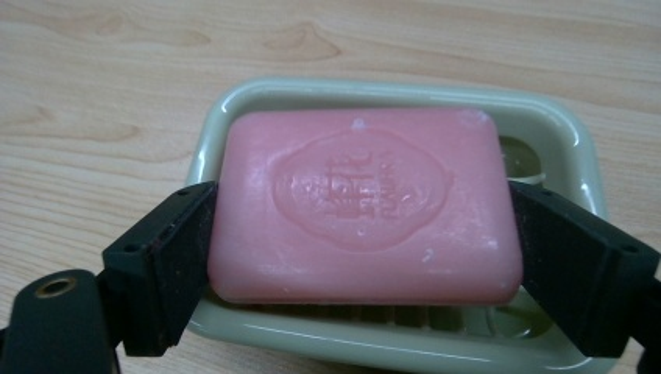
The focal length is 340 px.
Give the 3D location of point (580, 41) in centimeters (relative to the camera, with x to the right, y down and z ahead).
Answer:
(11.8, -6.8, 15.8)

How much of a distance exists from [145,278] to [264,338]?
0.04 meters

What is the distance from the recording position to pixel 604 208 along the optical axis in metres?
0.09

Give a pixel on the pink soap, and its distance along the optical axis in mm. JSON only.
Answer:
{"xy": [362, 204], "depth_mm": 85}

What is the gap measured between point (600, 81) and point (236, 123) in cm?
15.7

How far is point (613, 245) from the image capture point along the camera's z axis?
61 mm

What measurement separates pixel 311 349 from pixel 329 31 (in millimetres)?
145

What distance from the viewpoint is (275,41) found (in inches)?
6.62

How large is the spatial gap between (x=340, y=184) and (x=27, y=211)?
0.14 meters

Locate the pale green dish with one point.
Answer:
(233, 114)

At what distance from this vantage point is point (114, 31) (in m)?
0.18

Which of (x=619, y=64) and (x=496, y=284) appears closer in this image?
(x=496, y=284)

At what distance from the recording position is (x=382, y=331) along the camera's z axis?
0.09 metres

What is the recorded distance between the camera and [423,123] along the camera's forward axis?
9.3 cm

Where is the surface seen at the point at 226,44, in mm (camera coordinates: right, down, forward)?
(-52, -71, 169)

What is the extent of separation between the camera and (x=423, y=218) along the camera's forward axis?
8.3 centimetres

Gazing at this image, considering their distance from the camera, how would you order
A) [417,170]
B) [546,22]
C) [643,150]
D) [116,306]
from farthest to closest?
[546,22]
[643,150]
[417,170]
[116,306]

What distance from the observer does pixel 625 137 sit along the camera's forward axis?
13.7 centimetres

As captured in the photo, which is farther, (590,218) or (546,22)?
(546,22)
